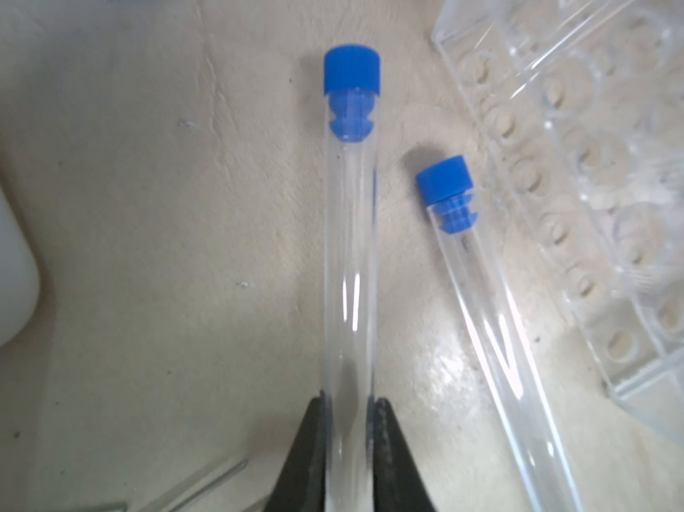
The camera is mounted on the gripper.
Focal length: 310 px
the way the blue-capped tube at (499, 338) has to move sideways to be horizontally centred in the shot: left.
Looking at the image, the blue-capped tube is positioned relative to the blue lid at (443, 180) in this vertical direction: down.
